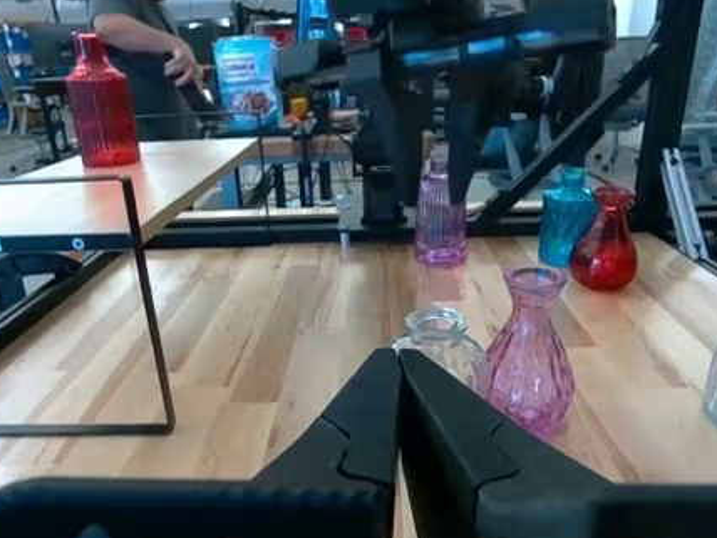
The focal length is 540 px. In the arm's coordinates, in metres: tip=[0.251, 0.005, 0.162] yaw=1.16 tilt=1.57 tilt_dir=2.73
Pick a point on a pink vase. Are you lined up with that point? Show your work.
Pink vase: at (530, 374)
Going straight down, the gripper lands: below the picture
Offset right in the picture ≈ 0.093 m
Offset up in the picture ≈ 0.203 m
Picture right, in the arm's axes = (cos(yaw), sin(yaw)) = (cos(1.16), sin(1.16)) = (0.399, 0.917)
Picture up, in the arm's axes = (-sin(yaw), cos(yaw)) = (-0.917, 0.399)
Move = offset right × picture right + offset up × picture up = 0.093 × (0.399, 0.917) + 0.203 × (-0.917, 0.399) = (-0.149, 0.166) m
Target = tip + move = (0.251, 0.005) + (-0.149, 0.166) = (0.102, 0.171) m
Length of the move = √((-0.149)² + 0.166²) = 0.223 m
Lined up (within 0.02 m)? 0.223 ≥ 0.02, so no
